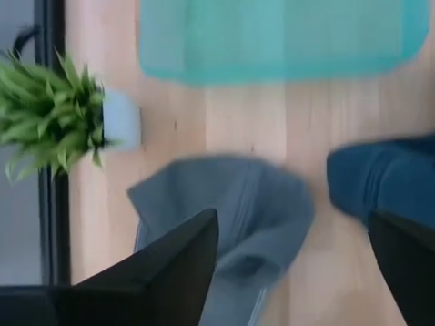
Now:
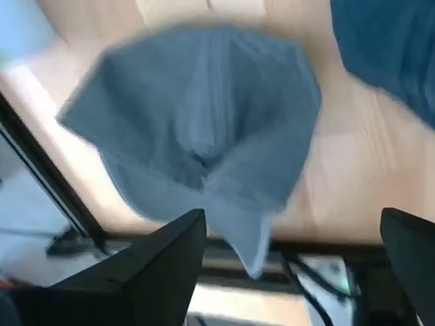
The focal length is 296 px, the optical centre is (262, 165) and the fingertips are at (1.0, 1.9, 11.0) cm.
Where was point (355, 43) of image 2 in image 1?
[339, 183]
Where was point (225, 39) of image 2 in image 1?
[259, 168]
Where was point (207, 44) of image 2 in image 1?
[247, 168]
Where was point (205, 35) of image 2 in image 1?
[247, 163]
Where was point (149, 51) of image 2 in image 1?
[204, 165]
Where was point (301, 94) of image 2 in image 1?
[299, 212]
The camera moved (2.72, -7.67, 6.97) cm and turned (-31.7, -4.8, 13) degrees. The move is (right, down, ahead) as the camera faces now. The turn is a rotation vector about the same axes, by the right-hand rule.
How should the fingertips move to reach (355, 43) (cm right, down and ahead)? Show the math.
Match in image 1: (339, 183)
Lens distortion: small
With the camera's turn undone = (339, 183) rotated by (31.7, 4.8, -13) degrees = (362, -21)
Parallax in y = -21 − 43 = -64 px
Pixels from centre = -21 − 165 = -186 px
Depth = (focal length × move down − pixels from centre × move ahead) / parallax = (296 × (-7.67) − (-186) × 6.97) / (-64) = (-2270.32 − (-1296.42)) / (-64) = -973.9 / (-64) = 15.2 cm
Right of the camera = (x − centre x) × depth / focal length = (355 − 262) × 15.2 / 296 = 4.8 cm
Down from the camera = (y − centre y) × depth / focal length = (43 − 165) × 15.2 / 296 = -6.3 cm
Offset = (right, down, depth) − fingertips = (4.8, -6.3, 15.2) − (1.0, 1.9, 11.0) = (3.8, -8.2, 4.2) cm
If I closed now, would that point be between the fingertips? no
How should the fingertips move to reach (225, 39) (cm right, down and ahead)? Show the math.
Match in image 1: (259, 168)
Lens distortion: small
With the camera's turn undone = (259, 168) rotated by (31.7, 4.8, -13) degrees = (266, -15)
Parallax in y = -15 − 39 = -54 px
Pixels from centre = -15 − 165 = -180 px
Depth = (focal length × move down − pixels from centre × move ahead) / parallax = (296 × (-7.67) − (-180) × 6.97) / (-54) = (-2270.32 − (-1254.6)) / (-54) = -1015.72 / (-54) = 18.8 cm
Right of the camera = (x − centre x) × depth / focal length = (225 − 262) × 18.8 / 296 = -2.4 cm
Down from the camera = (y − centre y) × depth / focal length = (39 − 165) × 18.8 / 296 = -8.0 cm
Offset = (right, down, depth) − fingertips = (-2.4, -8.0, 18.8) − (1.0, 1.9, 11.0) = (-3.4, -9.9, 7.8) cm
If I closed now, would that point be between the fingertips? no
